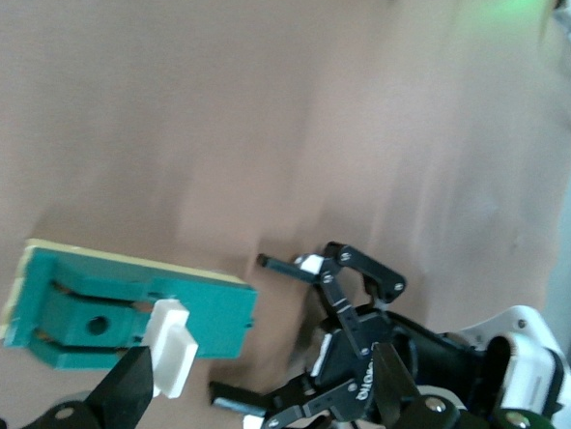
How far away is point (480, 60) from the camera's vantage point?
37.5 cm

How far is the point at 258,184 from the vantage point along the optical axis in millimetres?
248

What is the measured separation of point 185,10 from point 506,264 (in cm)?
48.3

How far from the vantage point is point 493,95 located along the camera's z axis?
400 millimetres

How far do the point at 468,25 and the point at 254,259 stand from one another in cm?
30.3

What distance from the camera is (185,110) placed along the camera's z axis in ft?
0.69

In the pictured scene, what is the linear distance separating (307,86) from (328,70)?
0.02m

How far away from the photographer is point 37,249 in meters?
0.17

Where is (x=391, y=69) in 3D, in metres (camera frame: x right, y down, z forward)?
(0.086, -0.118, 0.303)

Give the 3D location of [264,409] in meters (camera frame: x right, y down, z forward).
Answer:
(-0.014, 0.130, 0.247)

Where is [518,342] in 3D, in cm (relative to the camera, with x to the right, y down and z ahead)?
(13.9, 7.7, 22.1)

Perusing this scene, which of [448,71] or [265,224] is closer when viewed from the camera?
[265,224]

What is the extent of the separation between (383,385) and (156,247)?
0.470ft

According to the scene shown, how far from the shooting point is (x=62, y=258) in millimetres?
168

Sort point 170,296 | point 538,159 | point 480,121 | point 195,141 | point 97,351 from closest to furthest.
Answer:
point 97,351, point 170,296, point 195,141, point 480,121, point 538,159

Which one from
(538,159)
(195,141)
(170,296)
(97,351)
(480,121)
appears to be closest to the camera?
(97,351)

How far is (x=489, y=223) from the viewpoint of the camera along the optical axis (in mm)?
442

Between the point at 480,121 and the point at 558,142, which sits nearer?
the point at 480,121

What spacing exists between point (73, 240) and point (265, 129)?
12.9 cm

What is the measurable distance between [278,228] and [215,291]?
74 millimetres

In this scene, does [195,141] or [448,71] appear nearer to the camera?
[195,141]

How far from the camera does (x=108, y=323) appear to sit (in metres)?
0.16

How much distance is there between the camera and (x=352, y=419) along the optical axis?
0.26m
